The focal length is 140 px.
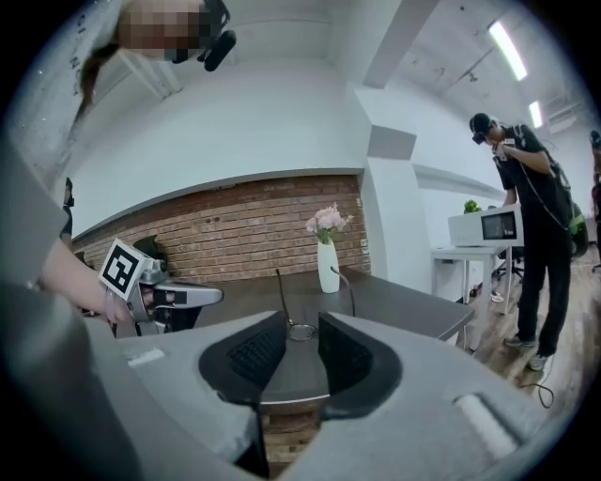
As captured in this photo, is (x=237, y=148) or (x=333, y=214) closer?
(x=333, y=214)

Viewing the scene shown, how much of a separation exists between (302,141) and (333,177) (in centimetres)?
35.0

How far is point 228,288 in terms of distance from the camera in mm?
711

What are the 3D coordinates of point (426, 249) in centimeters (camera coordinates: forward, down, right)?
(84.7, 6.5, 92.0)

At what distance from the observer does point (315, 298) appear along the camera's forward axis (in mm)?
472

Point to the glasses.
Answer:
(297, 329)

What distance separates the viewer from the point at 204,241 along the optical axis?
0.916 meters

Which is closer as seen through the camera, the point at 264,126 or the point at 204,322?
the point at 204,322

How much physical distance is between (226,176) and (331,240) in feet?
2.614

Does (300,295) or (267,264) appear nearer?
(300,295)

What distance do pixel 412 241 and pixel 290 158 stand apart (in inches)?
39.87

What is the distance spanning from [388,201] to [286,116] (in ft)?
3.234

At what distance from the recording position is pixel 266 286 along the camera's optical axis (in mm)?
717

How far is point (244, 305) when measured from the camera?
0.465m

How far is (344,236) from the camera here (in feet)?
3.301

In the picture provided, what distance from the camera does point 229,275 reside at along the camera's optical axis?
920mm

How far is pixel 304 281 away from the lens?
722 millimetres

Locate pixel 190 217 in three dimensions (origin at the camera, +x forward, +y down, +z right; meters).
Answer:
(0.913, -0.177, -0.858)
